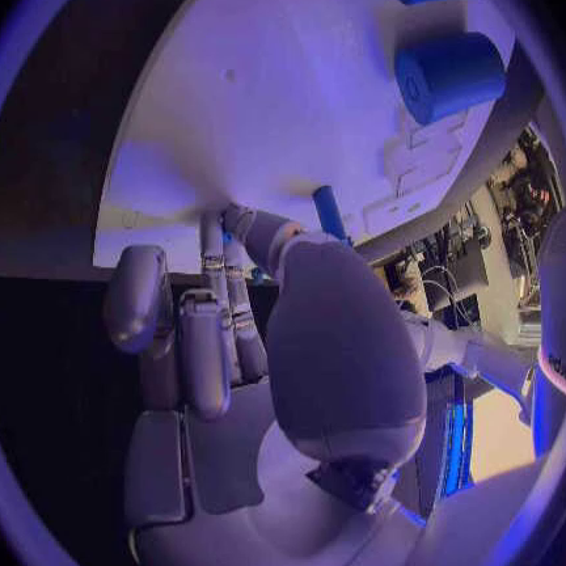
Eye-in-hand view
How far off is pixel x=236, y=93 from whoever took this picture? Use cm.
Depth: 5.8 cm.
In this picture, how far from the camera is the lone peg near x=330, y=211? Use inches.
I'd say 4.8 in.
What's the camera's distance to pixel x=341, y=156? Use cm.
I'd say 11.2 cm.
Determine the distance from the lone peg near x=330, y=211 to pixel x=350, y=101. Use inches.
The distance is about 2.4 in.
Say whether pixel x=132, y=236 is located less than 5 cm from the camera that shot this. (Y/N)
N
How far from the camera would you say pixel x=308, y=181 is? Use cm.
Looks like 12.8 cm.
